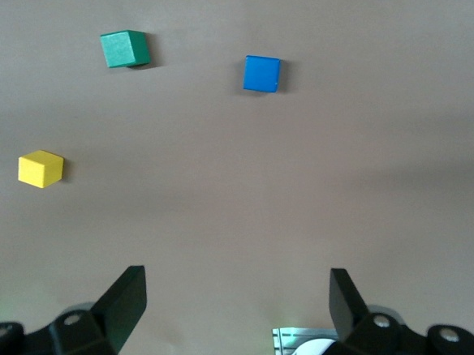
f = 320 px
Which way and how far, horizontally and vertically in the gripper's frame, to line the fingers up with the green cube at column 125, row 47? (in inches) You'd move 7.6 in to the left and 7.7 in up.
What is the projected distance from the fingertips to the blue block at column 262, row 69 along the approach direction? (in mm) Roughly 324 mm ahead of the tips.
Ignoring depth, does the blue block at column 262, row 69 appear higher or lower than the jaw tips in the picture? In the picture, the blue block at column 262, row 69 appears higher than the jaw tips.
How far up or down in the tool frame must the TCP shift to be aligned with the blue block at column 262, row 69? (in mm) Move the gripper 161 mm up.
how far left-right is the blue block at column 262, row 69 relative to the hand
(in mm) 15 mm to the right, more or less.
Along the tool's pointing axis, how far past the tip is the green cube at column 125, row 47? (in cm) 33.8 cm.
